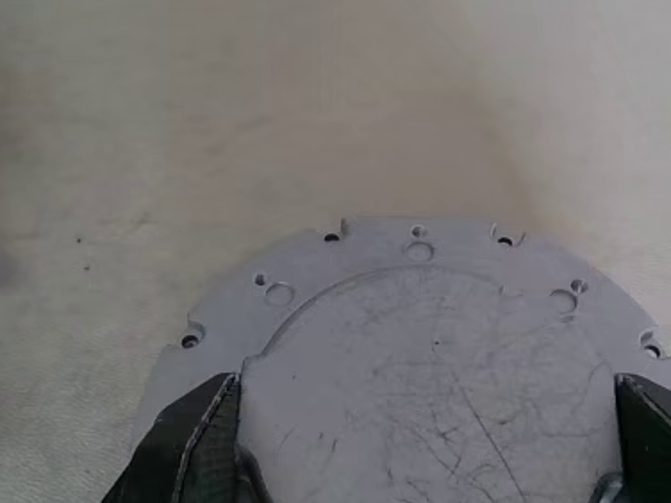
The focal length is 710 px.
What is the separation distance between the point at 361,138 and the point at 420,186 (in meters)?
0.022

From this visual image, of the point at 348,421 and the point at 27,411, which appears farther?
the point at 27,411

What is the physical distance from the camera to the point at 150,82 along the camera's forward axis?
0.627 ft

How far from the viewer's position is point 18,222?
16.1 centimetres

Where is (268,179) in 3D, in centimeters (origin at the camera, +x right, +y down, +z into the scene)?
(-1.6, -1.7, 17.2)

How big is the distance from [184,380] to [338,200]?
73 millimetres

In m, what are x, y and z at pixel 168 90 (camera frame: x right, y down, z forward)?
(-0.044, -0.043, 0.190)

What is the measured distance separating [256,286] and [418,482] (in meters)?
0.043

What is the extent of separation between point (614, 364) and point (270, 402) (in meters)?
0.052

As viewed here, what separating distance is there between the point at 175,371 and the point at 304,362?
0.79 inches

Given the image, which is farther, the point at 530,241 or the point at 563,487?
the point at 530,241

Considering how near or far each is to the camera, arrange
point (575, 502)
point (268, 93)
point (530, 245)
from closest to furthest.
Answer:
point (575, 502) → point (530, 245) → point (268, 93)

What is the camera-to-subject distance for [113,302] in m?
0.148

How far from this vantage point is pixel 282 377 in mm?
103

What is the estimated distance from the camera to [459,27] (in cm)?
20.6

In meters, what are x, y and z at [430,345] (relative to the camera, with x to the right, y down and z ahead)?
(0.014, 0.014, 0.105)

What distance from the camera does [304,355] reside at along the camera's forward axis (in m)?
0.105

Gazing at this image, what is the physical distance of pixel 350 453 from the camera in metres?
0.095

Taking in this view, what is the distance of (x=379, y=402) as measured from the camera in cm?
10.0

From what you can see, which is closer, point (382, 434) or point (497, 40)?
point (382, 434)

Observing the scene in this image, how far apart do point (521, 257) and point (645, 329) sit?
23 millimetres

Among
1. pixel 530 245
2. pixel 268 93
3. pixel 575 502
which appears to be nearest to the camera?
pixel 575 502

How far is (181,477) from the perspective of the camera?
0.076 meters
